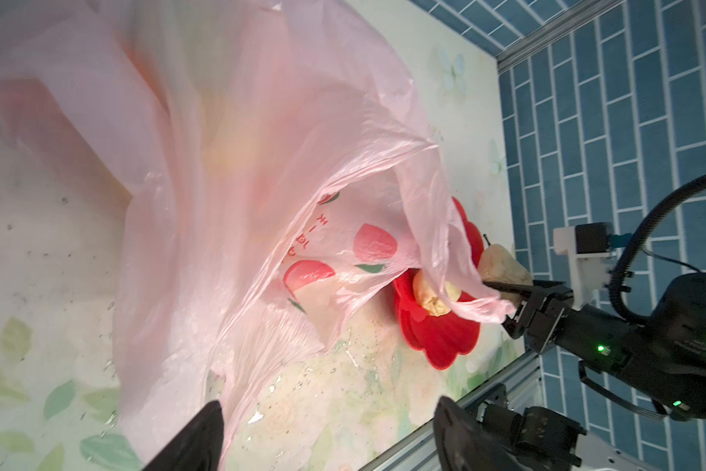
how far forward must the claw go to be level with the red flower-shaped dish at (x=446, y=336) 28.7 centimetres
Check: the red flower-shaped dish lies to the left of the end effector? Yes or no? no
